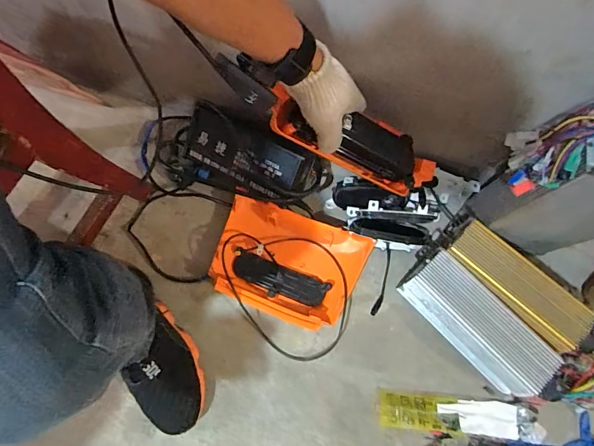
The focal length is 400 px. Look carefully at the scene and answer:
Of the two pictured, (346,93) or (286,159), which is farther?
(286,159)

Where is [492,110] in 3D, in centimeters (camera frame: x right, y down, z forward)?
(26.8, -15.4, 54.3)

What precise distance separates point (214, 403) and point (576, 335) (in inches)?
20.90

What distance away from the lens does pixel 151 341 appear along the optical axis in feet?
1.852

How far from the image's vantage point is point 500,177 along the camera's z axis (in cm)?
57.3

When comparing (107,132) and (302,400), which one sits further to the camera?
(107,132)

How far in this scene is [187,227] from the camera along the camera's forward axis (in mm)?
709

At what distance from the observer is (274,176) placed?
0.638 meters

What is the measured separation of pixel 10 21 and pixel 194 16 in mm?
538

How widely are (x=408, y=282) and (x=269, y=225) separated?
254 millimetres

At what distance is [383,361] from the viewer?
645 mm

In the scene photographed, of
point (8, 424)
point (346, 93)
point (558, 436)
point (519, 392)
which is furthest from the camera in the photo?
point (558, 436)

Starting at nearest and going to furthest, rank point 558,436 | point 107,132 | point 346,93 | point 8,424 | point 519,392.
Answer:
point 8,424, point 346,93, point 519,392, point 558,436, point 107,132

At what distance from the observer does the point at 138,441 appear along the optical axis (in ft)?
1.974

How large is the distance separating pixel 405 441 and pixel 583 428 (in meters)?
0.267

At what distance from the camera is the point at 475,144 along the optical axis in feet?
1.992

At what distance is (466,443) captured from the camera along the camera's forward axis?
0.594 metres

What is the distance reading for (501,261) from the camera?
0.579 metres

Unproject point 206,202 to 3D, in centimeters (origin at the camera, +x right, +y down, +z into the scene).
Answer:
(-16.5, -3.8, 72.0)

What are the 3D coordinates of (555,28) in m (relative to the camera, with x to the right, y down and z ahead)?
(0.264, -0.199, 0.406)

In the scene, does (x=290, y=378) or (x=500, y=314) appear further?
(x=290, y=378)

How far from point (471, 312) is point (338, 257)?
22.0 centimetres

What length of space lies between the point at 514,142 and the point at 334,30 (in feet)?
0.816
